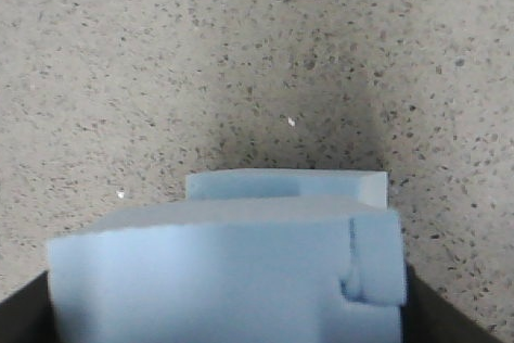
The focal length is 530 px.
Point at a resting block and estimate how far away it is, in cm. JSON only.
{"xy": [229, 310], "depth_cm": 8.7}
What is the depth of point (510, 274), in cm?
19.3
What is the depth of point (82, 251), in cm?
8.8
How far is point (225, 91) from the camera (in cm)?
23.6
